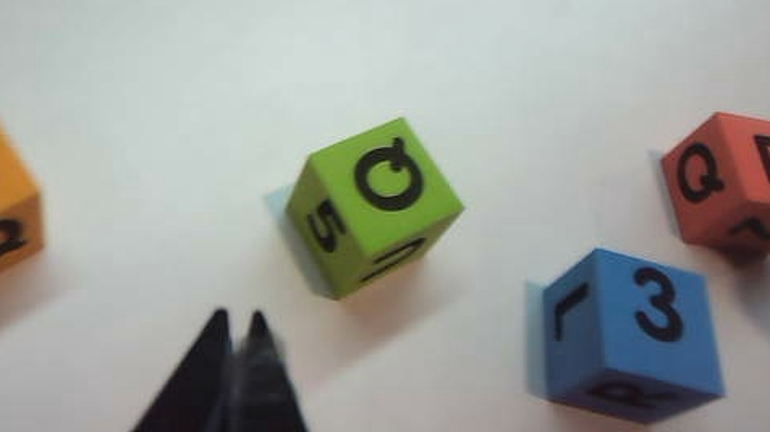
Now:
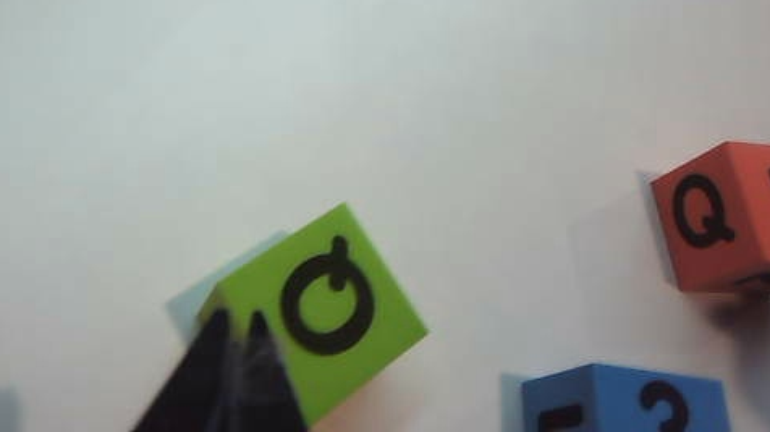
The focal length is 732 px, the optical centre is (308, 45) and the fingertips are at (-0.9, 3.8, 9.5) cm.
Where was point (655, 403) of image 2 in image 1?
[647, 282]
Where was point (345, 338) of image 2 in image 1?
[402, 202]
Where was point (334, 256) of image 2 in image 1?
[393, 150]
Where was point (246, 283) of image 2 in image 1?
[329, 160]
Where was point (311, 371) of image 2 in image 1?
[376, 219]
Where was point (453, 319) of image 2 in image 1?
[488, 232]
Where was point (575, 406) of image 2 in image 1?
[582, 287]
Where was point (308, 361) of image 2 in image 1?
[374, 212]
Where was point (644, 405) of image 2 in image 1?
[638, 281]
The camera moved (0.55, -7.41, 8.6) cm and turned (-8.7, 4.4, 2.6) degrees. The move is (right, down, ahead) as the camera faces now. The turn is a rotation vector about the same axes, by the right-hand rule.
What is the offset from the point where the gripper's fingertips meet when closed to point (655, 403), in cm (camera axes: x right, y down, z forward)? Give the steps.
Same point in image 1: (647, 282)
Lens distortion: small
Without the rotation = (647, 282) rotated by (8.7, -4.4, -2.6) degrees = (578, 146)
Disparity in y = 146 - 403 = -257 px
Pixels from centre = 146 - 45 = 101 px
Depth = (focal length * move down - pixels from centre * move ahead) / disparity = (732 * (-7.41) - 101 * 8.6) / (-257) = (-5424.12 - 868.6) / (-257) = -6292.72 / (-257) = 24.5 cm
Right of the camera = (x - centre x) * depth / focal length = (655 - 308) * 24.5 / 732 = 11.6 cm
Down from the camera = (y - centre y) * depth / focal length = (403 - 45) * 24.5 / 732 = 12.0 cm
Offset = (right, down, depth) - fingertips = (11.6, 12.0, 24.5) - (-0.9, 3.8, 9.5) = (12.5, 8.2, 15.0) cm
Would the fingertips close on that exact spot? no
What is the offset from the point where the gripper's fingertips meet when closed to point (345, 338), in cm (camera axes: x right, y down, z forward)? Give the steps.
Same point in image 1: (402, 202)
Lens distortion: small
Without the rotation = (402, 202) rotated by (8.7, -4.4, -2.6) degrees = (348, 85)
Disparity in y = 85 - 338 = -253 px
Pixels from centre = 85 - 45 = 40 px
Depth = (focal length * move down - pixels from centre * move ahead) / disparity = (732 * (-7.41) - 40 * 8.6) / (-253) = (-5424.12 - 344) / (-253) = -5768.12 / (-253) = 22.8 cm
Right of the camera = (x - centre x) * depth / focal length = (345 - 308) * 22.8 / 732 = 1.2 cm
Down from the camera = (y - centre y) * depth / focal length = (338 - 45) * 22.8 / 732 = 9.1 cm
Offset = (right, down, depth) - fingertips = (1.2, 9.1, 22.8) - (-0.9, 3.8, 9.5) = (2.1, 5.3, 13.3) cm
Would the fingertips close on that exact spot? no
